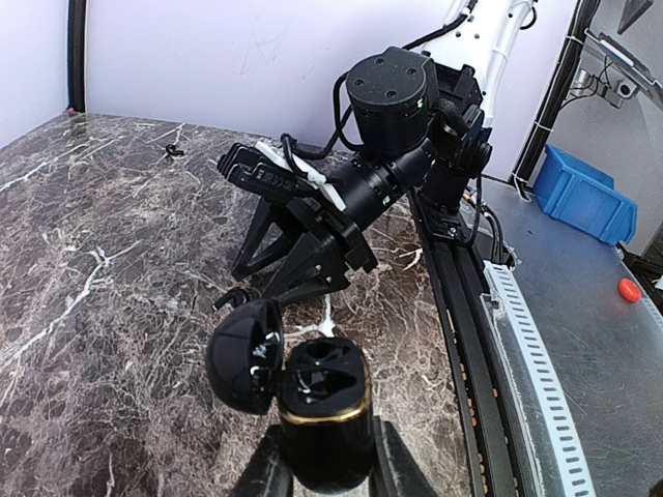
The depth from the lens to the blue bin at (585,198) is 22.5 inches.
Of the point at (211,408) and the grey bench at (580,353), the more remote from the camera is the grey bench at (580,353).
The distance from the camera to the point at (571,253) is 20.3 inches.
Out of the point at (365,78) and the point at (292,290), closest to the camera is the point at (365,78).
